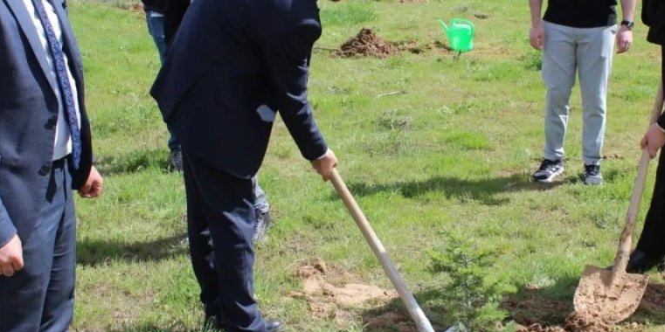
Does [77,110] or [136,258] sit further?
[136,258]

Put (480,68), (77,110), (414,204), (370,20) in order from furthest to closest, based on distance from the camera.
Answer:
1. (370,20)
2. (480,68)
3. (414,204)
4. (77,110)

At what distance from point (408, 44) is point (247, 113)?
24.5 ft

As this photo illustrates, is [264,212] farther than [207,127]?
Yes

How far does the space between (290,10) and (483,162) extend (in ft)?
11.6

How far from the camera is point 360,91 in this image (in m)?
8.58

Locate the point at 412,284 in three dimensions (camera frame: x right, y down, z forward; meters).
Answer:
(0.42, 0.62, 4.42)

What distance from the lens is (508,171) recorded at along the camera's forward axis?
614cm

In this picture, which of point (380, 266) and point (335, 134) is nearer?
point (380, 266)

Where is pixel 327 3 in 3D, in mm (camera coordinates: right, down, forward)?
(-86, -2685, 13805)

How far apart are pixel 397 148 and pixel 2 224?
14.6 ft

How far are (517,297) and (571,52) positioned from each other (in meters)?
2.12

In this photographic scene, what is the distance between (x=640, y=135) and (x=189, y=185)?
15.2 feet

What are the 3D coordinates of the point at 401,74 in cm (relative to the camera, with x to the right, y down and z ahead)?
(76, -101, 921)

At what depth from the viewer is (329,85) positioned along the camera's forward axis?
29.1ft

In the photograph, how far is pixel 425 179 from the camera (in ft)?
19.6

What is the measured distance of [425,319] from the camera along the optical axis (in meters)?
3.62

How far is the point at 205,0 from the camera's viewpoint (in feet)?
10.6

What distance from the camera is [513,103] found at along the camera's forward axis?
8.03m

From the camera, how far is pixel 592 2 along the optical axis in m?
5.36

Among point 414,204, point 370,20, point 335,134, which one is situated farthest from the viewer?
point 370,20

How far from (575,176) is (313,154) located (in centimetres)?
306

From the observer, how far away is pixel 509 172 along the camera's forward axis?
6.12 m
